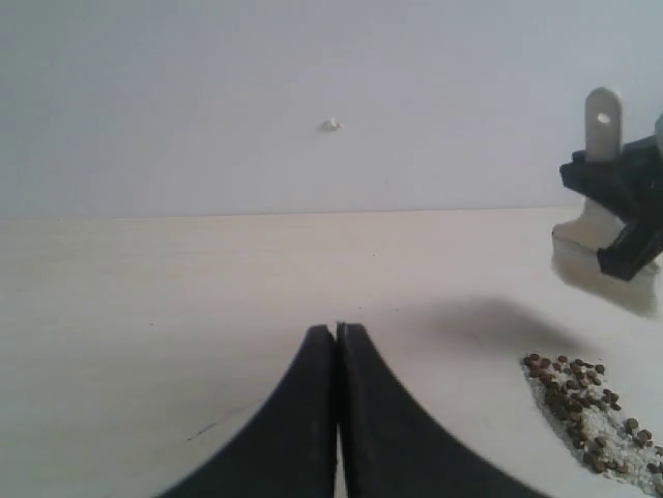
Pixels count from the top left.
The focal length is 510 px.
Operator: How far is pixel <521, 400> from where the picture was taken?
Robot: Roughly 42.0 cm from the viewpoint.
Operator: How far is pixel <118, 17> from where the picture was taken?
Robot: Roughly 54.7 cm from the viewpoint.
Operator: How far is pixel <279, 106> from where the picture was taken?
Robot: Roughly 62.8 cm from the viewpoint.
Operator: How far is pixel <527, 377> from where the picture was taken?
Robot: Roughly 44.5 cm from the viewpoint.
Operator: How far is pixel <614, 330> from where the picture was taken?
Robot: Roughly 51.4 cm from the viewpoint.
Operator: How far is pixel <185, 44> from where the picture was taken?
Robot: Roughly 57.2 cm from the viewpoint.
